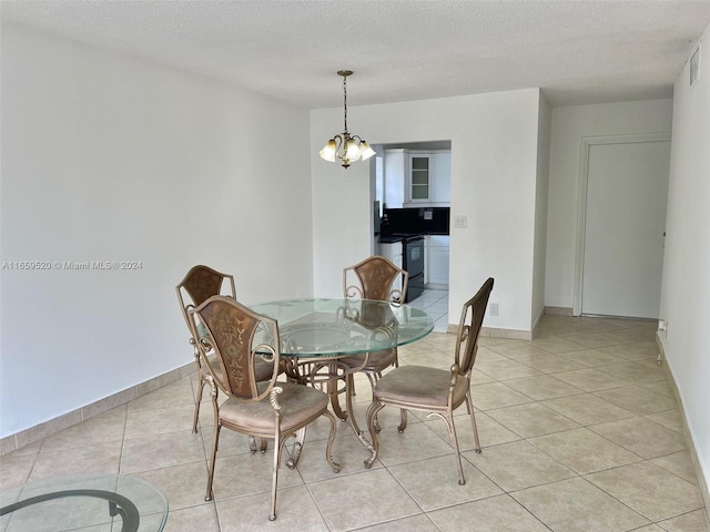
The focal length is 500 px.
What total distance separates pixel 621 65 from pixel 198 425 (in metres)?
3.77

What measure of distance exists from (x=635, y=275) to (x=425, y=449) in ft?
12.8

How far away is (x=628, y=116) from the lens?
5.16 metres

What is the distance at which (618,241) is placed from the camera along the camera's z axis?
5.44 meters

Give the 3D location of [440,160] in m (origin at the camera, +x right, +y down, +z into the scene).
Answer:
(1.29, -1.59, 7.57)

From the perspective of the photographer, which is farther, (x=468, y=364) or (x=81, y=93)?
(x=81, y=93)

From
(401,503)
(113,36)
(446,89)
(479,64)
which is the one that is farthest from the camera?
(446,89)

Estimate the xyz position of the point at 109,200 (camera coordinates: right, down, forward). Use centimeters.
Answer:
(-154, -41, 316)

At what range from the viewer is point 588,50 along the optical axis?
3217mm

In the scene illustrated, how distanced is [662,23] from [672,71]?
1321mm

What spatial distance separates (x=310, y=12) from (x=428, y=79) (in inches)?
65.0

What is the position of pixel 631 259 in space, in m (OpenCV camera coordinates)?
(2.98, -0.07, 5.42)

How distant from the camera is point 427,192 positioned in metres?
7.68

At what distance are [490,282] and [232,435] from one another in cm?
169

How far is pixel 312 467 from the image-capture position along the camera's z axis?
2525mm

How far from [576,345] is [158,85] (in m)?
4.04

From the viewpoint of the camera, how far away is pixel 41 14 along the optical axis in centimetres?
251

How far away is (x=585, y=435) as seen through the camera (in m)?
2.83

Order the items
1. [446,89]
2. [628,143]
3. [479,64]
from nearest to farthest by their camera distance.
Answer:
[479,64]
[446,89]
[628,143]

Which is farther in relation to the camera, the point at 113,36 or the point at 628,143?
the point at 628,143

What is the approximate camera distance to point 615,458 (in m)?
2.56

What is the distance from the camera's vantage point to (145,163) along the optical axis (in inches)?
134

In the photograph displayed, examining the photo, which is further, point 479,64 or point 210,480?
point 479,64
